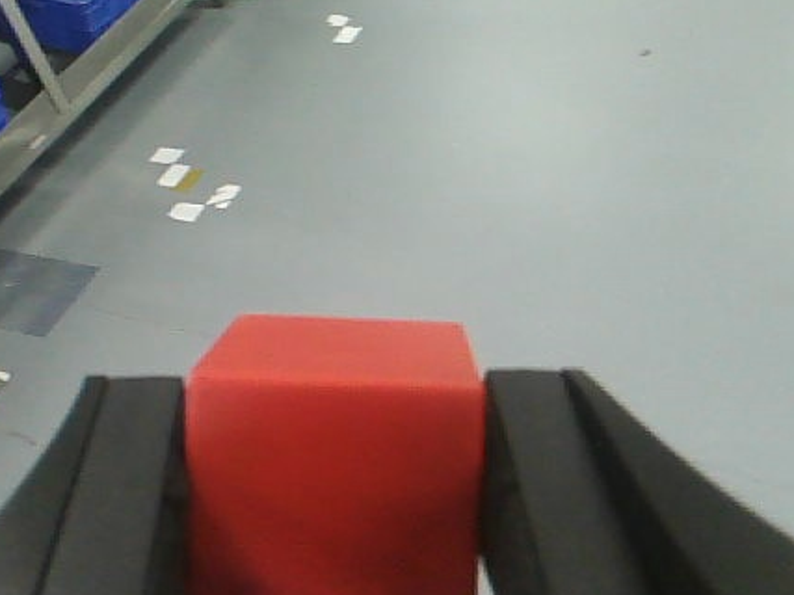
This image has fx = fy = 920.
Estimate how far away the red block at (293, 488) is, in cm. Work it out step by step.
Physical size ~ 3.3 cm
Edge pixels: (189, 486), (481, 494)
Size in the image = sqrt((481 - 189)**2 + (494 - 486)**2) = 292 px
Depth = focal length * physical size / size in the image = 920 * 3.3 / 292 = 10.4 cm
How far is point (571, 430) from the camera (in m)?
0.101
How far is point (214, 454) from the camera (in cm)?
10.4
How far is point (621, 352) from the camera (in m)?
1.335
